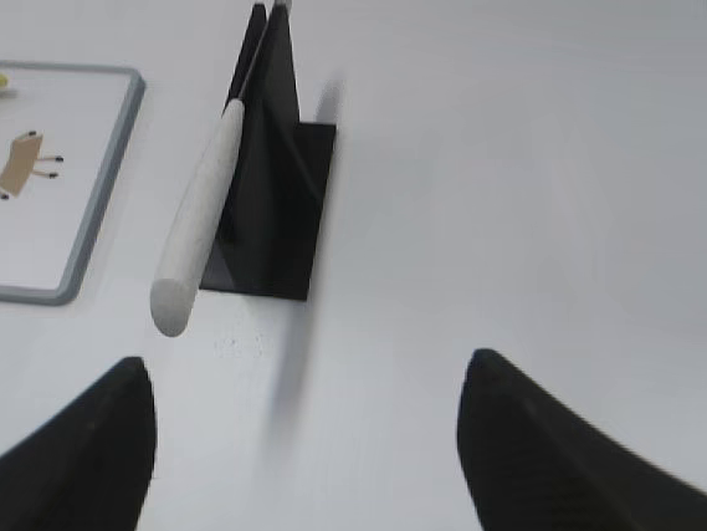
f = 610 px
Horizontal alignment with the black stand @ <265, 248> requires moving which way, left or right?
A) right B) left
B)
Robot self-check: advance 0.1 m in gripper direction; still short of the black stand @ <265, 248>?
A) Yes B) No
A)
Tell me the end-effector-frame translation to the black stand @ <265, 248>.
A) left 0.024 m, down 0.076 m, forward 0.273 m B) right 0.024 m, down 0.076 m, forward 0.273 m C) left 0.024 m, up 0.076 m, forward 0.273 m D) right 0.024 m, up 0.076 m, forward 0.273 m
A)
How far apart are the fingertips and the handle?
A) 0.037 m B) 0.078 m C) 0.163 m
C)
